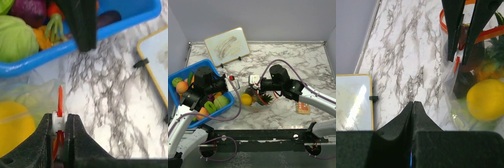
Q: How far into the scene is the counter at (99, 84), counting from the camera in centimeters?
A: 48.4
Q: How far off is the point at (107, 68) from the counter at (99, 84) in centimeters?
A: 4.9
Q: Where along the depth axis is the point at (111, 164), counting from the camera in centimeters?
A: 3.3
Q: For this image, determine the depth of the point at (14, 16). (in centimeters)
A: 38.9
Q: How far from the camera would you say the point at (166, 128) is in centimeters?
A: 53.1
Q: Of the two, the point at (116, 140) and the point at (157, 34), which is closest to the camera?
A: point at (116, 140)
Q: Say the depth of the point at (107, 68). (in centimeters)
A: 50.9
